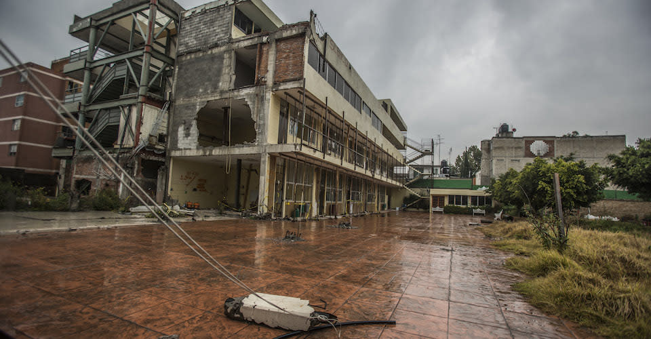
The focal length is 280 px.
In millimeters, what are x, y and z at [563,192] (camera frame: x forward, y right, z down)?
(14297, 11971, 1175)

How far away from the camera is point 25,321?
6.88 feet

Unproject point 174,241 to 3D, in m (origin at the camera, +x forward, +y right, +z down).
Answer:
(5.88, -3.11, 1.48)

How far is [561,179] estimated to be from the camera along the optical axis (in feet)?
47.2

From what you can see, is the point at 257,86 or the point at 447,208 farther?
the point at 447,208

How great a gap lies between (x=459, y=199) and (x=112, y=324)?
34.4 meters

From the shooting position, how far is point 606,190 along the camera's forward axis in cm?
2759

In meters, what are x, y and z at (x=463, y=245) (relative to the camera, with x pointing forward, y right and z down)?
(7.64, 3.70, 2.03)

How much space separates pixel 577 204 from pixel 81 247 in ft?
66.3

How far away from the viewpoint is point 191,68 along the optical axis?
1524cm

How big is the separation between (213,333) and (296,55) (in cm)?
1224

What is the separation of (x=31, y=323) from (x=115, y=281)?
3.52 ft

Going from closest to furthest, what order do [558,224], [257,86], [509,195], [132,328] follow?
1. [132,328]
2. [558,224]
3. [257,86]
4. [509,195]

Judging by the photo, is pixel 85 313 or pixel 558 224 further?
pixel 558 224

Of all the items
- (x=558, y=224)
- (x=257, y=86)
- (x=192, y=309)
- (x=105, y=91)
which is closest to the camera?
(x=192, y=309)

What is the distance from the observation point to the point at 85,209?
36.9 ft

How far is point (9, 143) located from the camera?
2109 millimetres

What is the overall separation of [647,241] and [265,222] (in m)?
10.4

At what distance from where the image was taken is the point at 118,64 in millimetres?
16750

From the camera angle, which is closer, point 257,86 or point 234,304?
point 234,304

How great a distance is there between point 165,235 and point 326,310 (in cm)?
527

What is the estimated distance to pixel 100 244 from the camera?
16.7 ft

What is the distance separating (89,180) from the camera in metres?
15.9
